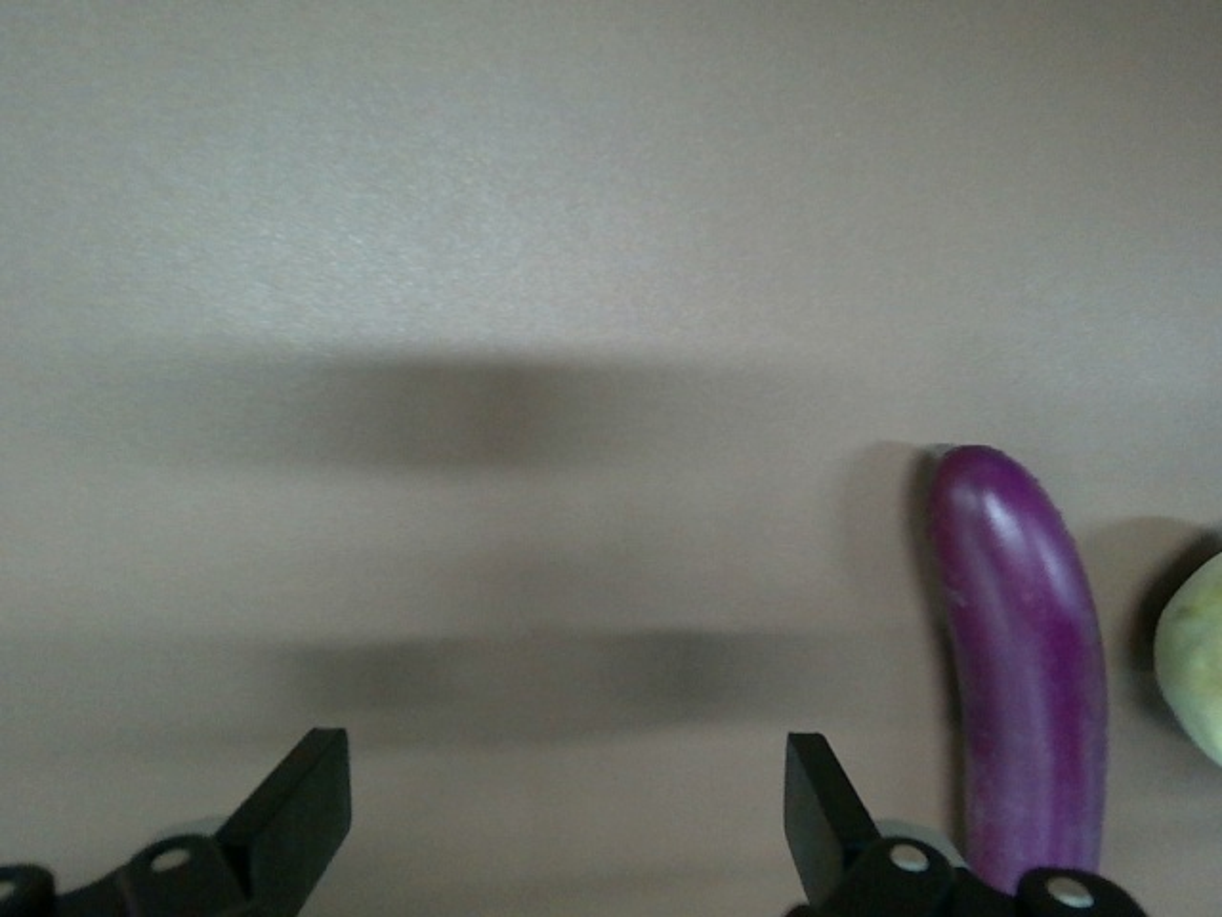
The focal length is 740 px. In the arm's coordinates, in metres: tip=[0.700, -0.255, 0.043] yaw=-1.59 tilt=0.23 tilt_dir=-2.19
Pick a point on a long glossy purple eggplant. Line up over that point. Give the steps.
Long glossy purple eggplant: at (1024, 625)
Spot straight below the gripper: (548, 647)
Offset right in the image ≈ 0.126 m
Offset up in the image ≈ 0.008 m
Image right, in the arm's axes = (cos(yaw), sin(yaw)) = (cos(-1.59), sin(-1.59)) = (-0.019, -1.000)
Image up, in the arm's axes = (-sin(yaw), cos(yaw)) = (1.000, -0.019)
Move = offset right × image right + offset up × image up = 0.126 × (-0.019, -1.000) + 0.008 × (1.000, -0.019) = (0.006, -0.126) m
Target = tip + move = (0.700, -0.255) + (0.006, -0.126) = (0.706, -0.381) m
Distance to move = √(0.006² + (-0.126)²) = 0.126 m
Lined up already (within 0.02 m)? 0.126 ≥ 0.02, so no
